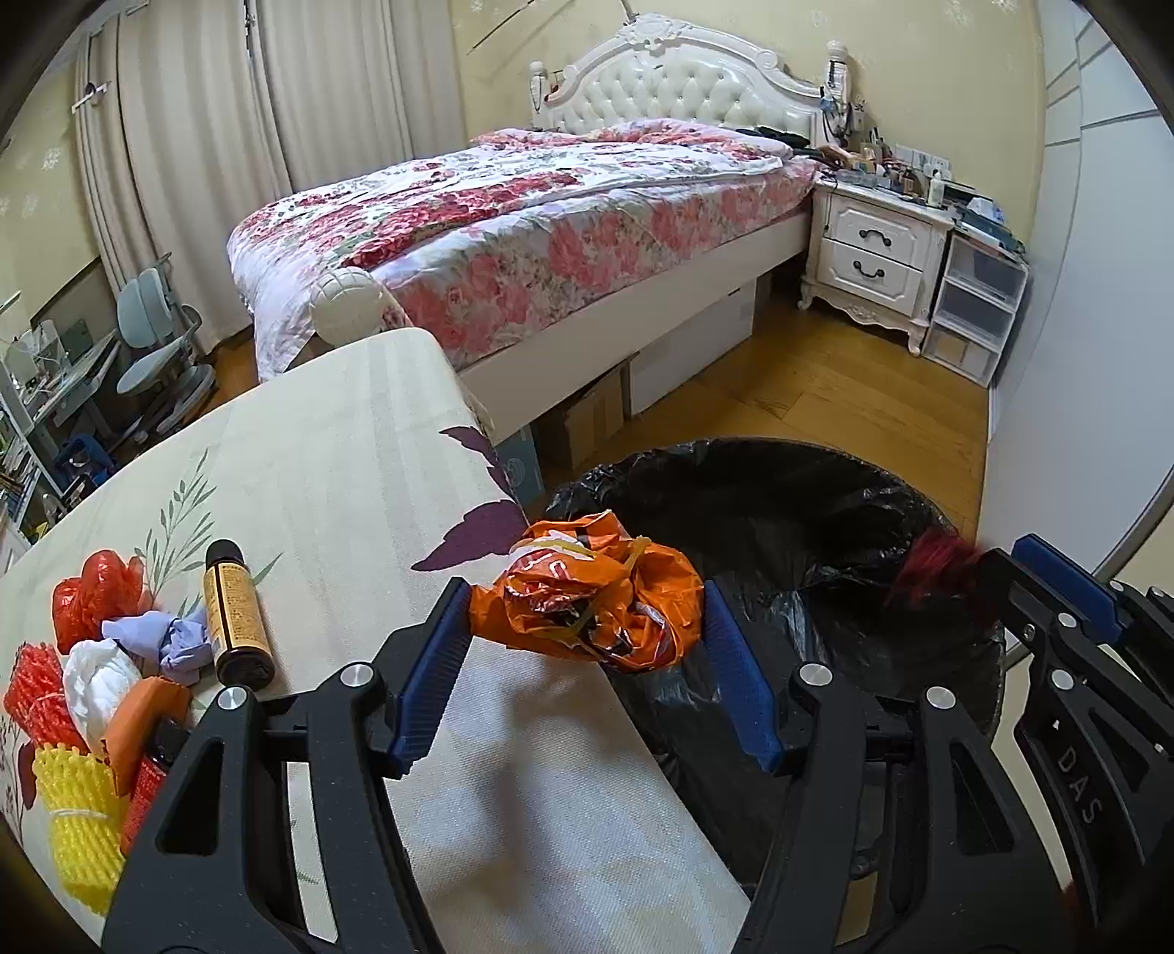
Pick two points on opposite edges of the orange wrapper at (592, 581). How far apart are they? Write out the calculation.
Physical size: about 3.8 cm
Opposite edges: (576, 659), (607, 511)
Size in pixels = sqrt((607 - 576)^2 + (659 - 511)^2) = 151 px
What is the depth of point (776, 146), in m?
1.133
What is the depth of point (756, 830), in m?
0.151
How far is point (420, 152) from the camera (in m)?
2.280
